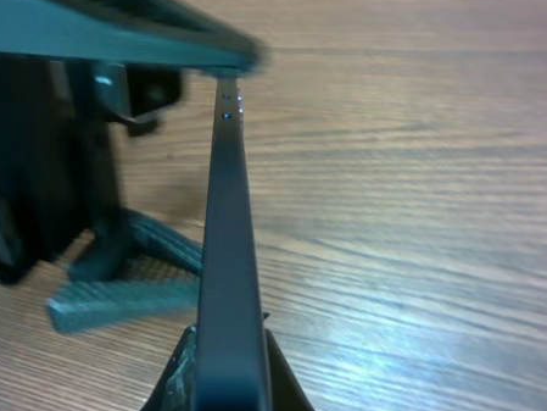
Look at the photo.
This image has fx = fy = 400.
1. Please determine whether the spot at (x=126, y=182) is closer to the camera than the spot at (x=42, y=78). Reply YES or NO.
NO
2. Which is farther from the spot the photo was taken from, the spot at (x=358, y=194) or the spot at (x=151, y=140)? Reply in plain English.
The spot at (x=151, y=140) lies farther out.
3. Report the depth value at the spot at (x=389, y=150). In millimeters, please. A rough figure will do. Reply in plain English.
The spot at (x=389, y=150) sits about 336 millimeters away.
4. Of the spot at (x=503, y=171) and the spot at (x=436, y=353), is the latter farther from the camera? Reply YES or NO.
NO
